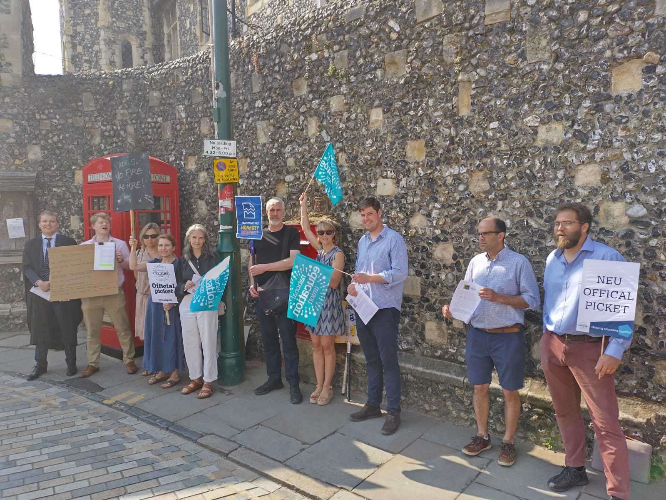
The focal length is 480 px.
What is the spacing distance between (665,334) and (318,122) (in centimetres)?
389

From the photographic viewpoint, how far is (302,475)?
12.0 ft

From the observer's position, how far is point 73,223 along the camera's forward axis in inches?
328

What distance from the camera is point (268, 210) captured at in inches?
193

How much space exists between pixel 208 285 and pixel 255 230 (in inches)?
29.9

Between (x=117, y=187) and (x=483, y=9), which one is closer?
(x=483, y=9)

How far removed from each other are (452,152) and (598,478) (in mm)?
2816

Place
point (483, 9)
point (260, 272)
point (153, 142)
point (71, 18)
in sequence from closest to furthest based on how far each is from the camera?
point (483, 9) < point (260, 272) < point (153, 142) < point (71, 18)

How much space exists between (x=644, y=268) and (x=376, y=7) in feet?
11.3

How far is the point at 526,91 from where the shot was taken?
395 centimetres

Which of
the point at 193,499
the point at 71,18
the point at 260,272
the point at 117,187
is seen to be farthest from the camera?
the point at 71,18

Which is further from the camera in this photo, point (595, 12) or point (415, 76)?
point (415, 76)

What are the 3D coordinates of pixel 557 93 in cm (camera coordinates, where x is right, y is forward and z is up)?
(176, 379, 123)

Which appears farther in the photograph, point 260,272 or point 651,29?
point 260,272

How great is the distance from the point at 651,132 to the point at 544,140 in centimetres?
72

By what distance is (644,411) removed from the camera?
11.3ft

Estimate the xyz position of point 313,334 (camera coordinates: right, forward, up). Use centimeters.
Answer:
(-20, 483, -84)

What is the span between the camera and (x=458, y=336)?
177 inches

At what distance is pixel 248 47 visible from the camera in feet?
20.8

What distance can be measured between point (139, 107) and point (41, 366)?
13.9ft

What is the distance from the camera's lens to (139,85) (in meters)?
7.84

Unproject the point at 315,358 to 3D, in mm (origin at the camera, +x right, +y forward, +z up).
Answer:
(-181, 4938, -1103)

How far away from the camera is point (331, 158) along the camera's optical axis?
4973 mm
